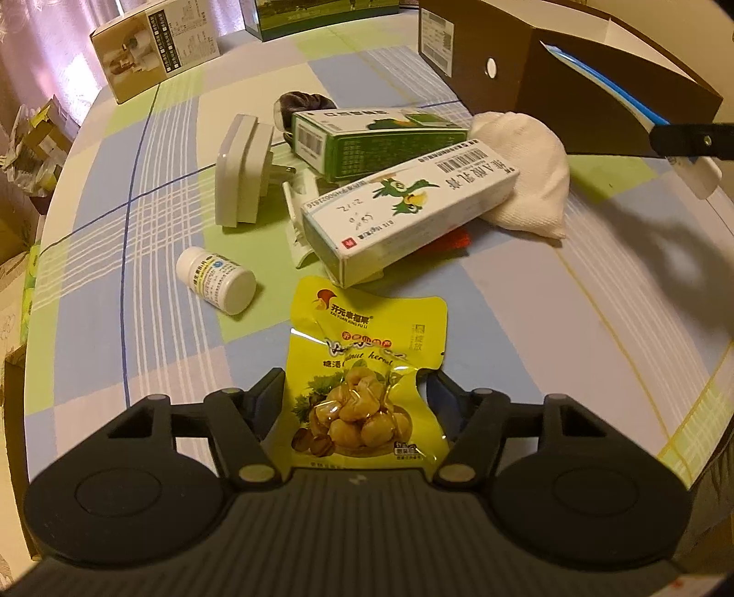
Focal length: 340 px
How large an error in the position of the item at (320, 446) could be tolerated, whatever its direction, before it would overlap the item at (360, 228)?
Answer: 67 mm.
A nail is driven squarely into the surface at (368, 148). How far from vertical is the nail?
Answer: 69 deg.
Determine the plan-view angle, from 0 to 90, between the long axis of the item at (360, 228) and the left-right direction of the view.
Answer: 35 deg.
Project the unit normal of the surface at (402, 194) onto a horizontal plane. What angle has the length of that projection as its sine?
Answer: 5 deg.
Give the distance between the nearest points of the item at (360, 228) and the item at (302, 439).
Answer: 65 mm.
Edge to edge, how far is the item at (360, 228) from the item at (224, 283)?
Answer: 39 mm.
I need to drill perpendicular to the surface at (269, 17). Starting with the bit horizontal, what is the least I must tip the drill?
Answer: 1 deg.
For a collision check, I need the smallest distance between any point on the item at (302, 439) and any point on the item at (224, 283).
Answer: 77 mm.
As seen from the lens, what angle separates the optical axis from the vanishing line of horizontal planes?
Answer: 61 deg.
